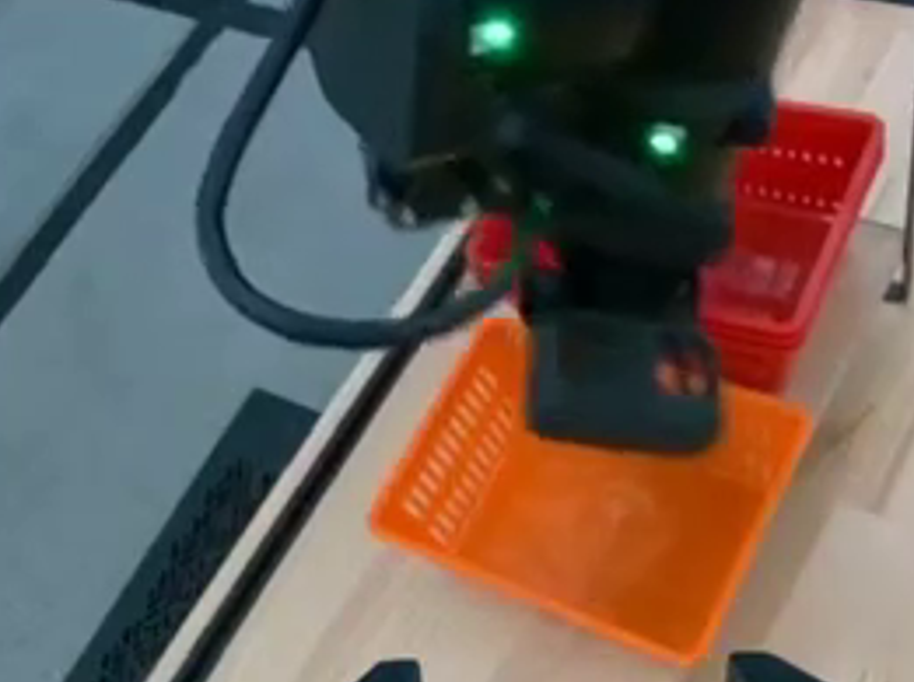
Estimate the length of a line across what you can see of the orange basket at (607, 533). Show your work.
True span ≈ 15.2 cm
Edge pixels: (433, 406), (754, 545)
Span in the image = √((754 - 433)² + (545 - 406)²) = 350 px
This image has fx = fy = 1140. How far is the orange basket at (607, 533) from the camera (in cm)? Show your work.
Depth = focal length · true span / span in the image = 1140 · 15.2 / 350 = 49.5 cm
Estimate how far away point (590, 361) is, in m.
0.322
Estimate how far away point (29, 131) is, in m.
2.212
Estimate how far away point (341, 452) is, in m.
0.596
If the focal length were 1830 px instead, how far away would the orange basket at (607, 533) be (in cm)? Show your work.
Depth = focal length · true span / span in the image = 1830 · 15.2 / 350 = 79.5 cm
